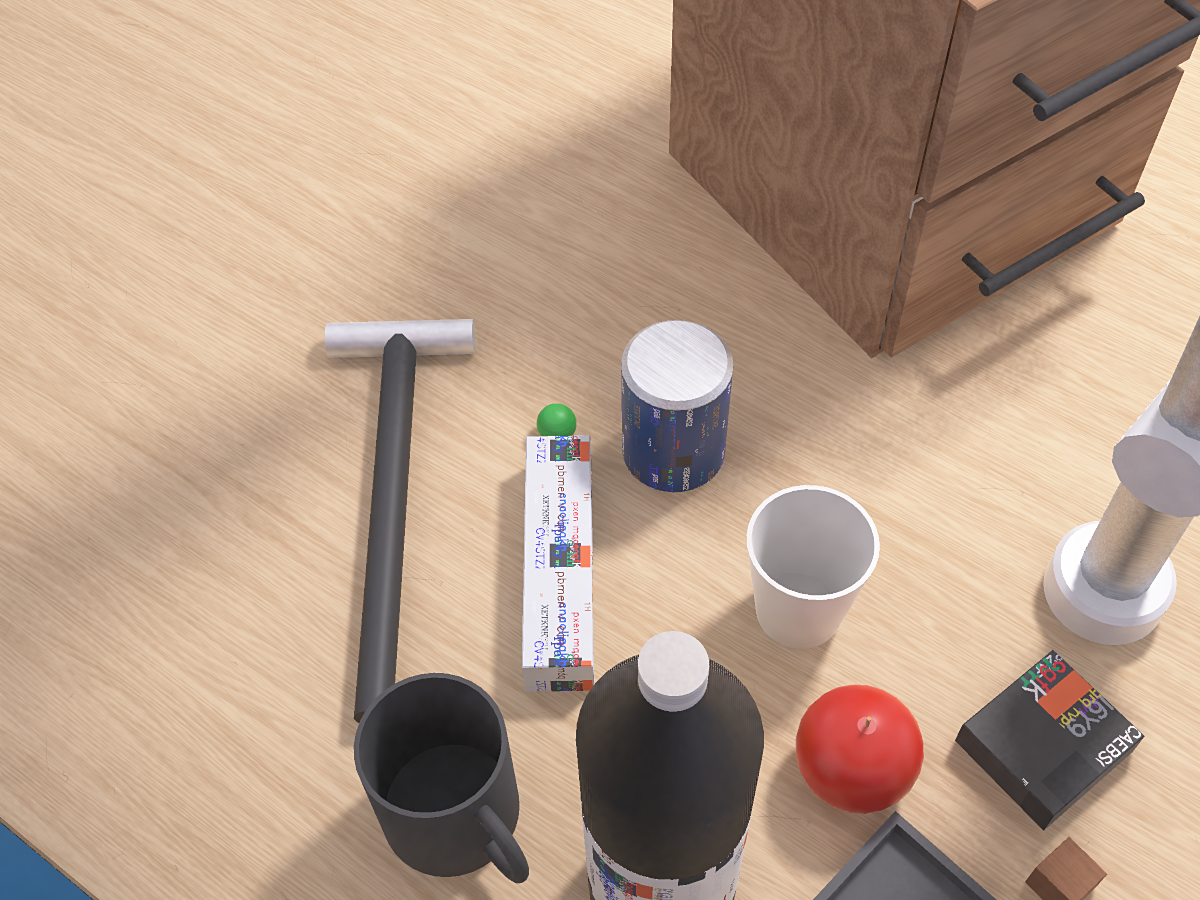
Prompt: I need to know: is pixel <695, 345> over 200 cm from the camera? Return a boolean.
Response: false

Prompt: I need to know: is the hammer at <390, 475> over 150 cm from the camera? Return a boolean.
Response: false

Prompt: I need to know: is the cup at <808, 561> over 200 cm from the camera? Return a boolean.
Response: false

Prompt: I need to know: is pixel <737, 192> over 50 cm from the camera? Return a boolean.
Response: true

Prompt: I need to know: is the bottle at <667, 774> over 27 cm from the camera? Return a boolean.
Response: true

